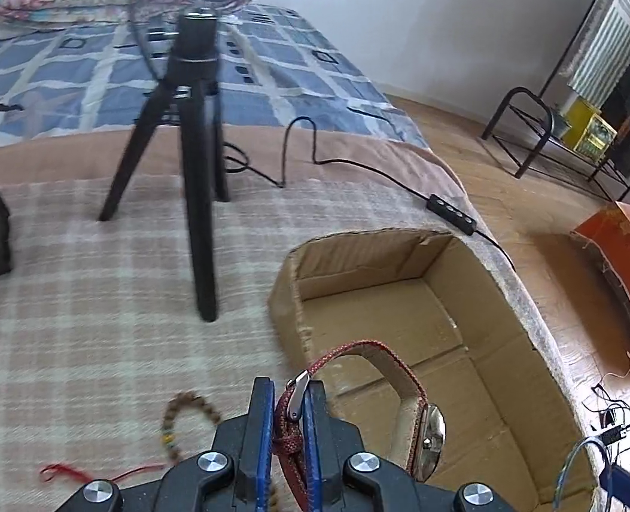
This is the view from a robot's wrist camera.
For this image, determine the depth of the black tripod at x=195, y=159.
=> 20.4 cm
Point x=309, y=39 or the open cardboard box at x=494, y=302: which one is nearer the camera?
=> the open cardboard box at x=494, y=302
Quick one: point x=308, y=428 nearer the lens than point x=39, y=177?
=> yes
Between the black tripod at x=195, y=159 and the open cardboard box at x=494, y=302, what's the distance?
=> 24.6 cm
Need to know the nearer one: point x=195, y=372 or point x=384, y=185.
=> point x=195, y=372
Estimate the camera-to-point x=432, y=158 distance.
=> 54.4 cm
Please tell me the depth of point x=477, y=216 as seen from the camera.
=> 47.8 cm
